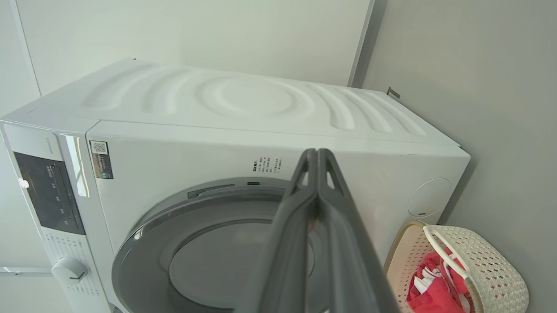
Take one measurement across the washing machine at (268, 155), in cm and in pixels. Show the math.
Real size ~ 79.5 cm
Opposite edges: (40, 237), (404, 107)
Size in pixels = sqrt((404 - 40)**2 + (237 - 107)**2) = 387 px
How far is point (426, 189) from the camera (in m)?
0.476
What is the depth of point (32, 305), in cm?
96.9
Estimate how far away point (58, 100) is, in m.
0.385
